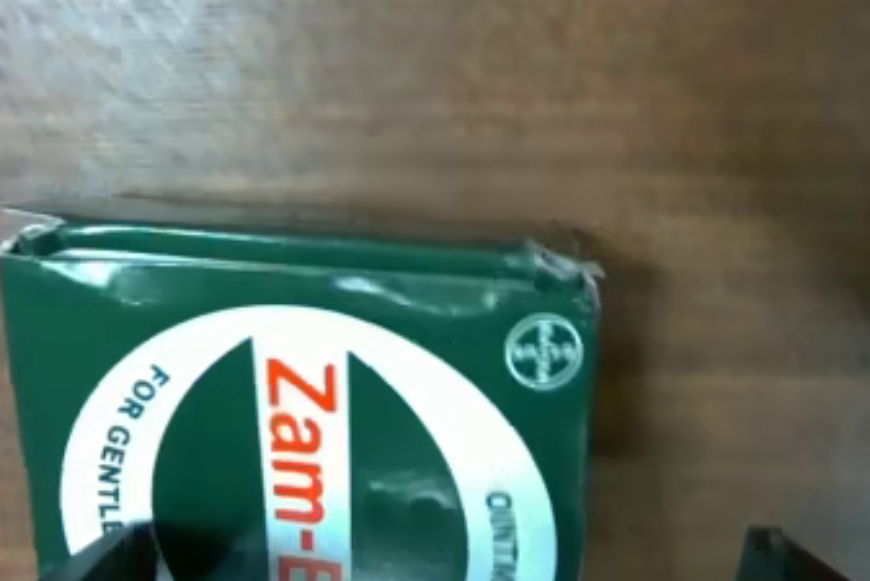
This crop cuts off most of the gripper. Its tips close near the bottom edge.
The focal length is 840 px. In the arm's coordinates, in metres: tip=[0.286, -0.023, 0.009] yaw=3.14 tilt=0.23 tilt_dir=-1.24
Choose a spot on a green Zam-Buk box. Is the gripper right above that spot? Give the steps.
Green Zam-Buk box: at (303, 450)
Spot straight below the gripper: (444, 568)
Offset right in the image ~ -0.015 m
Offset up in the image ~ 0.015 m
Image right, in the arm's axes = (cos(yaw), sin(yaw)) = (cos(3.14), sin(3.14)) = (-1.000, 0.002)
Image up, in the arm's axes = (-sin(yaw), cos(yaw)) = (-0.002, -1.000)
Move = offset right * image right + offset up * image up = -0.015 * (-1.000, 0.002) + 0.015 * (-0.002, -1.000) = (0.015, -0.015) m
Target = tip + move = (0.286, -0.023) + (0.015, -0.015) = (0.301, -0.038) m
Length of the move = sqrt(0.015**2 + (-0.015)**2) = 0.021 m
Lined up (within 0.02 m)? 0.021 >= 0.02, so no
